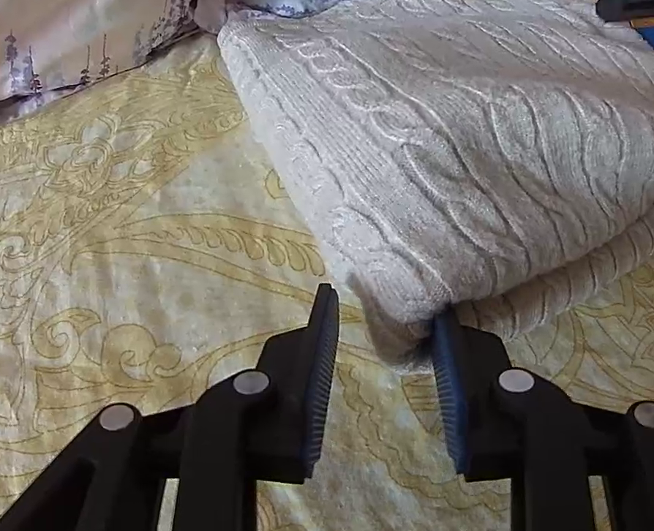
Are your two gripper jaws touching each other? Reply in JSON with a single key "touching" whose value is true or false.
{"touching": false}
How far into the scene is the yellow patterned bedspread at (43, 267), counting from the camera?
0.162m
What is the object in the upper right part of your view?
It is a folded, light-coloured cable-knit item, such as a sweater or blanket.
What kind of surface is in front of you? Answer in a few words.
A yellow and cream patterned fabric
